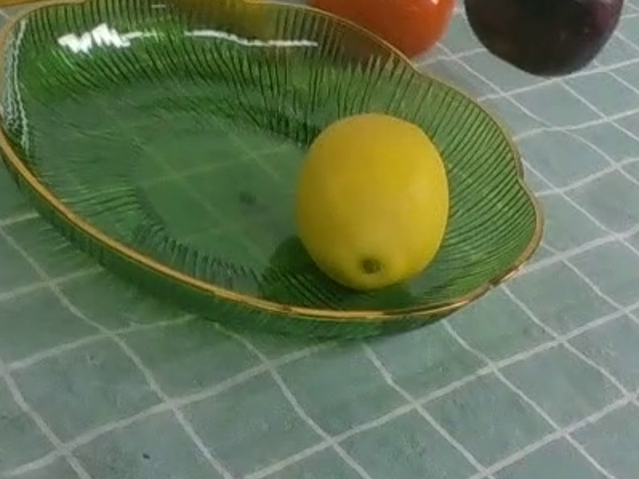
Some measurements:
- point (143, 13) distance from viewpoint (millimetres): 685
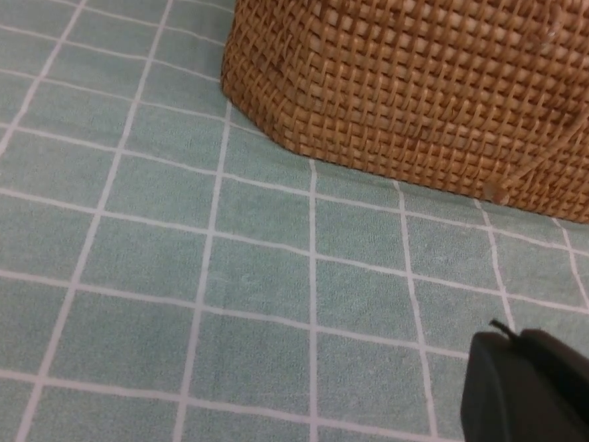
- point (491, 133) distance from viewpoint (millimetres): 304
